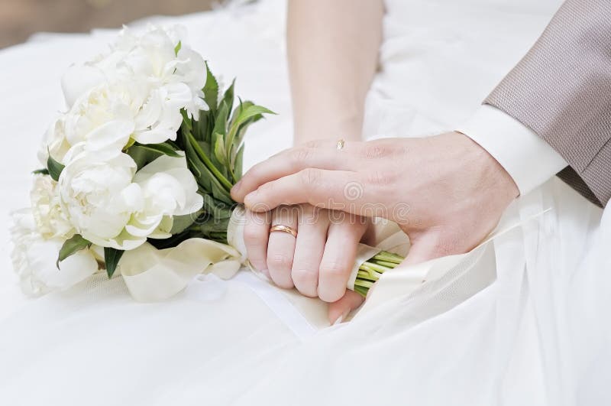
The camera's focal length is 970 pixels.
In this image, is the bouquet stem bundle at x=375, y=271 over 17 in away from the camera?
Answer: yes
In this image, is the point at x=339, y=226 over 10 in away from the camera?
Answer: yes
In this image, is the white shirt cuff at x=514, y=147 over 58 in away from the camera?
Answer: no
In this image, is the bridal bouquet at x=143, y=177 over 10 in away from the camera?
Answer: yes
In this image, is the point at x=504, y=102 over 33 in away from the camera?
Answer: no
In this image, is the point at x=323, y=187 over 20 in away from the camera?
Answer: yes
